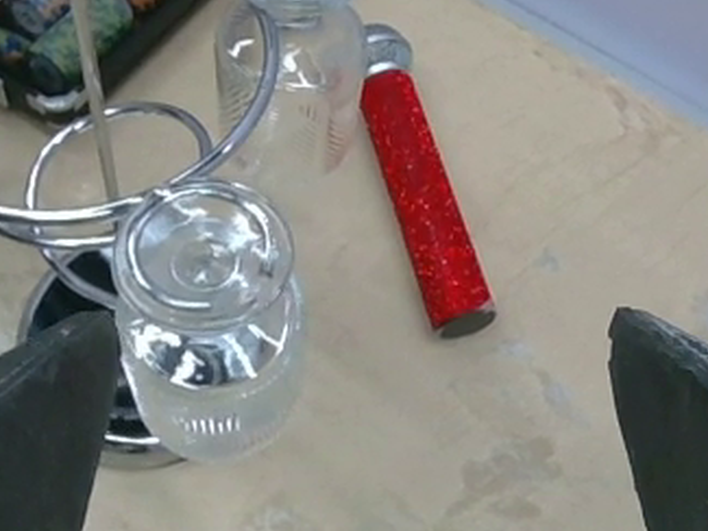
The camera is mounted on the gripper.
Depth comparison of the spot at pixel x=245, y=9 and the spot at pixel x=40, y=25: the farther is the spot at pixel x=40, y=25.
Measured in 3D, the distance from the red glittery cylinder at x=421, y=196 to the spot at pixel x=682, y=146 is 0.221 m.
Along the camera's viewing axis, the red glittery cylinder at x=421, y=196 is 0.534 m out.
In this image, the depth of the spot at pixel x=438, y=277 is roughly 0.509 m.
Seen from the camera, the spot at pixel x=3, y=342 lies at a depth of 0.495 m.
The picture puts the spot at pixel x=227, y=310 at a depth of 0.266 m.
